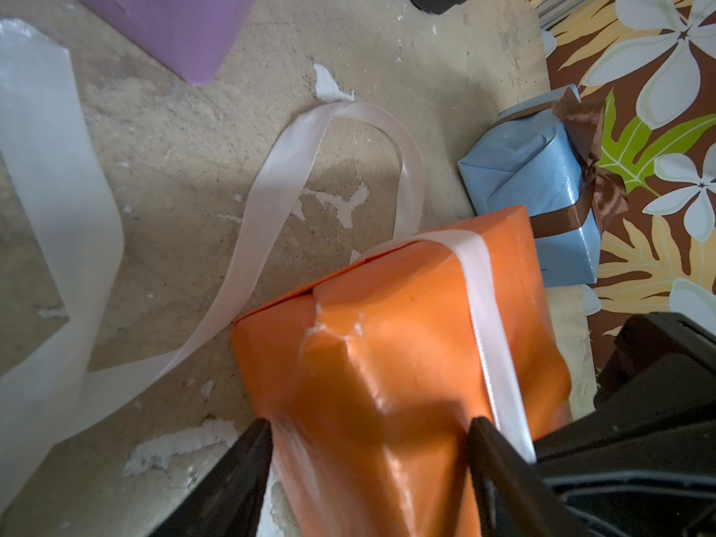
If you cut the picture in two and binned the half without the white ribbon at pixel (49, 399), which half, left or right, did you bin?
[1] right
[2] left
[1] right
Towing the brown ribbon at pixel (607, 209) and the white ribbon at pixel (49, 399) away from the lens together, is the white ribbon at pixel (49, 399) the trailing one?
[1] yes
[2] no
[1] yes
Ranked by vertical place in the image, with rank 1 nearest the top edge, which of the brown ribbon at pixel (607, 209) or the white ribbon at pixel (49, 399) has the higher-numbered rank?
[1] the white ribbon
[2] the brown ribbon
[1] the white ribbon
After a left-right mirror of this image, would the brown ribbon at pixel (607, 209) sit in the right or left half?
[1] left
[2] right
[1] left
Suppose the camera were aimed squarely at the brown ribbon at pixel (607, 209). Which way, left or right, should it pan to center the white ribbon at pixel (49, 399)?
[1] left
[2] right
[1] left
